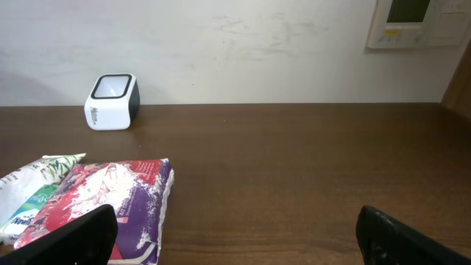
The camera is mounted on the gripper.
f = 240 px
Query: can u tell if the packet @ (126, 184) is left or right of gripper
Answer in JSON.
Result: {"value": "left"}
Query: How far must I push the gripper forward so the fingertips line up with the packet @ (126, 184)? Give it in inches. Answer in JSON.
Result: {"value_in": 5.9}
